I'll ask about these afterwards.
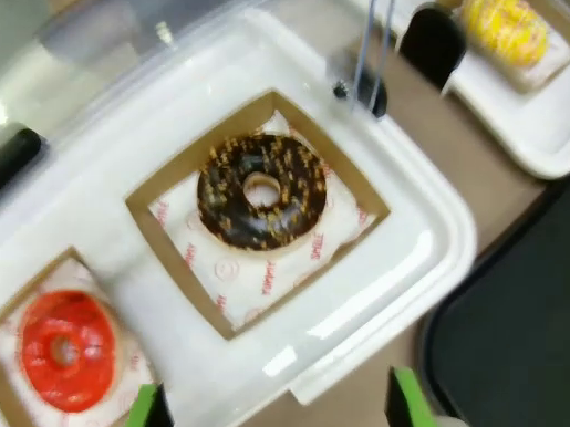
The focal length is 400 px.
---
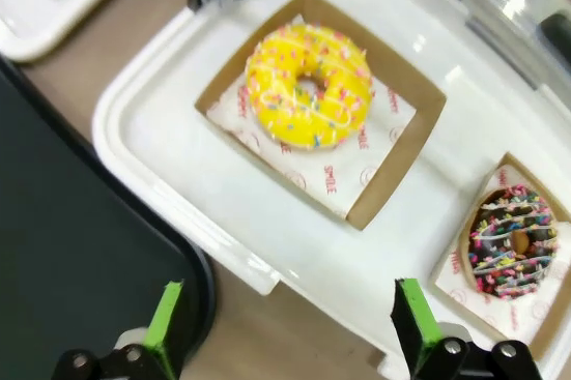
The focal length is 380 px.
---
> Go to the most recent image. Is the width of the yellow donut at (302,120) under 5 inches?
Yes
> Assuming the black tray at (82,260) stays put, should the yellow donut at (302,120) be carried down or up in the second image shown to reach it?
down
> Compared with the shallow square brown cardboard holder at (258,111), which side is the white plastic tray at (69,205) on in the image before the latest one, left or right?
left
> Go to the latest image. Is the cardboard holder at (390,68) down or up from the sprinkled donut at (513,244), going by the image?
up
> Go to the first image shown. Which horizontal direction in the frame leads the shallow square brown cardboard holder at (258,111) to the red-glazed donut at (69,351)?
left
